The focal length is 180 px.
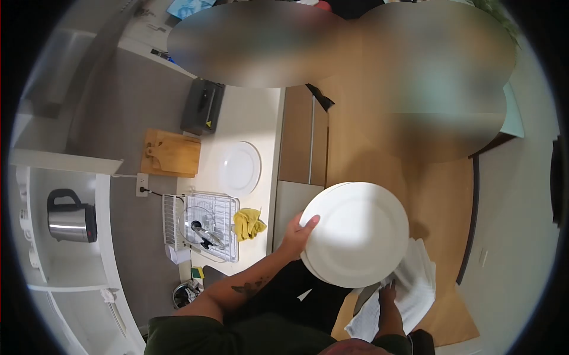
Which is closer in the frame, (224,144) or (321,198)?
(321,198)

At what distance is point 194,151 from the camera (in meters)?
0.92

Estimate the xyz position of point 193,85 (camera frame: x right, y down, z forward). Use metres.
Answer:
(-0.510, -0.533, 0.805)

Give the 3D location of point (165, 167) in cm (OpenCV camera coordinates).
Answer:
(-62.6, -7.6, 79.5)

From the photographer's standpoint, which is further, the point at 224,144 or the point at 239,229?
the point at 224,144

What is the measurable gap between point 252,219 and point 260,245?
0.374ft

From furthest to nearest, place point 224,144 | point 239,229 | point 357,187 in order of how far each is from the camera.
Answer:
point 224,144 > point 239,229 > point 357,187

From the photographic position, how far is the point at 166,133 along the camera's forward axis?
77.0cm

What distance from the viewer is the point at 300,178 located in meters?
1.02

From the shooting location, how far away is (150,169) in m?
0.74

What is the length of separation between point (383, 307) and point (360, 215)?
0.40m

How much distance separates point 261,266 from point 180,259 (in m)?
0.66

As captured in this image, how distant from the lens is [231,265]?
0.80 meters

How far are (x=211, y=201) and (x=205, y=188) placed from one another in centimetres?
8.6

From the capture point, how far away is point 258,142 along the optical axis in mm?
760

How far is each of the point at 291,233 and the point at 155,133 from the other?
33.31 inches

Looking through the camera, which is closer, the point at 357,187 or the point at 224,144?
the point at 357,187

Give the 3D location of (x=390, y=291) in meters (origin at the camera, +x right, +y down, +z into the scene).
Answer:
(0.416, 0.435, 0.541)

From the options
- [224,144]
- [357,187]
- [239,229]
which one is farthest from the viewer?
[224,144]

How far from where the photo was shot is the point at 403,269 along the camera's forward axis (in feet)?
1.82

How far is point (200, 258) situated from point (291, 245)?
807mm

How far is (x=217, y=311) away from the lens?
0.25m

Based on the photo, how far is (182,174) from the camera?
2.908ft
